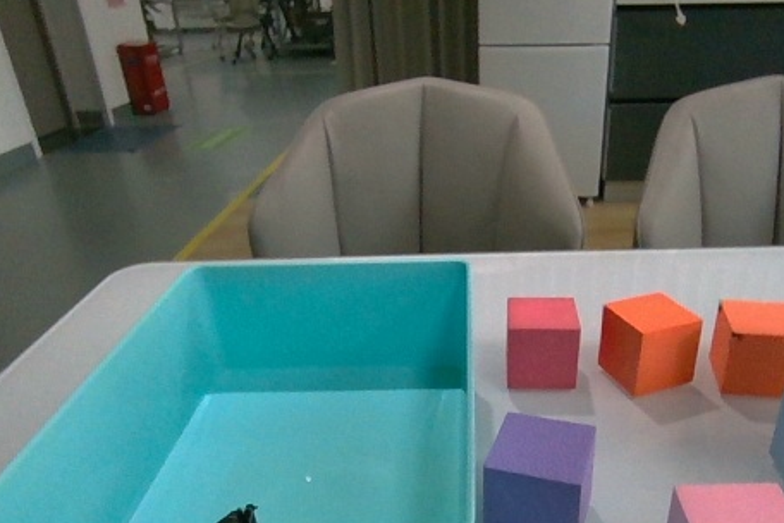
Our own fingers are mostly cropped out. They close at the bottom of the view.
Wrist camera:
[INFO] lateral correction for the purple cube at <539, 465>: Right
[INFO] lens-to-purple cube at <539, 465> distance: 395 millimetres
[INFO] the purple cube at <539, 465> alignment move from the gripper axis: 38 millimetres right, then 182 millimetres down
